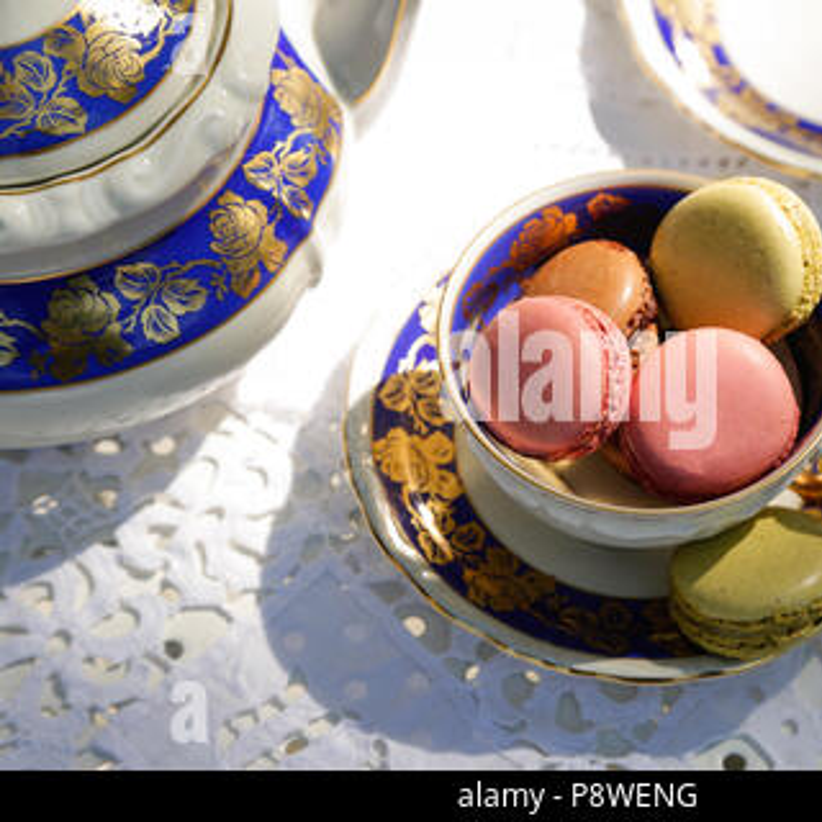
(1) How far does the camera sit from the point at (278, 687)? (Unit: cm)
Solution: 41.7
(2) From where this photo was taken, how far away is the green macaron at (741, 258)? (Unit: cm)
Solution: 39.0
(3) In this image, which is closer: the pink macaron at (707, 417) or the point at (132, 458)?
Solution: pink macaron at (707, 417)
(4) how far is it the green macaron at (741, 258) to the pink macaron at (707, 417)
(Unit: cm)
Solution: 4.3
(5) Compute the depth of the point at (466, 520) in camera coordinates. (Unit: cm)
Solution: 41.6
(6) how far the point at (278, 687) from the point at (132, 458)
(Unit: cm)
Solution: 8.1
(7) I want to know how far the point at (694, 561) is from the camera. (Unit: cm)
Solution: 39.4
